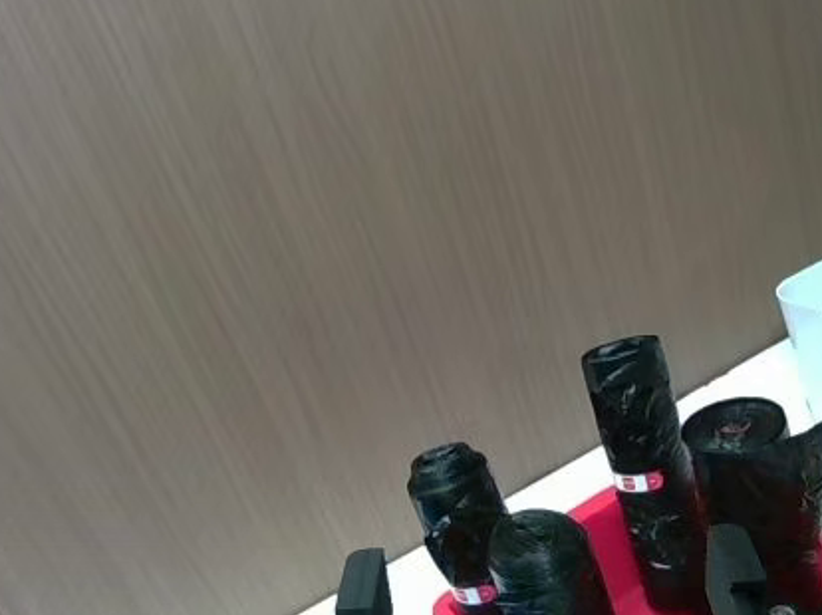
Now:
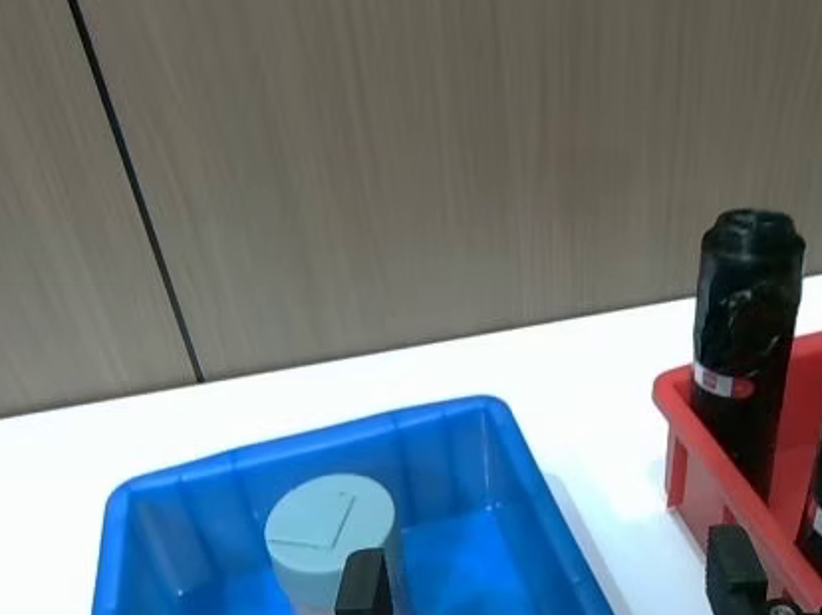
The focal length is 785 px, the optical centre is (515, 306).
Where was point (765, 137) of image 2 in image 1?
[506, 351]
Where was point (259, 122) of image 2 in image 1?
[47, 491]
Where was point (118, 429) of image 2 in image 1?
out of view
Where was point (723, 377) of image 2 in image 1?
[468, 589]
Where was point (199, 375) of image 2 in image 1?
out of view
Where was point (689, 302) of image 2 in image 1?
hidden
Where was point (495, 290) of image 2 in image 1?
[318, 559]
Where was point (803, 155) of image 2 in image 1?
[546, 353]
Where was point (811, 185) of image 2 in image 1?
[564, 373]
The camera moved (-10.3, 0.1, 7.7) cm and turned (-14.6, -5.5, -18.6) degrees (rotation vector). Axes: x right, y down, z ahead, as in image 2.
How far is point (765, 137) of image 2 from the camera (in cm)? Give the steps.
In image 1: (506, 351)
Lens distortion: small
Without the rotation = (506, 351) rotated by (14.6, 5.5, 18.6) degrees = (600, 159)
Parallax in x = 600 − 765 = -165 px
Pixels from centre = 600 − 515 = 85 px
Depth = (focal length × move right − pixels from centre × move ahead) / parallax = (785 × (-10.3) − 85 × 7.7) / (-165) = (-8085.5 − 654.5) / (-165) = -8740 / (-165) = 53.0 cm
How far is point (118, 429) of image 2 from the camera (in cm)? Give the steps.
In image 1: out of view, so can't triangulate
Depth ≈ 47.3 cm
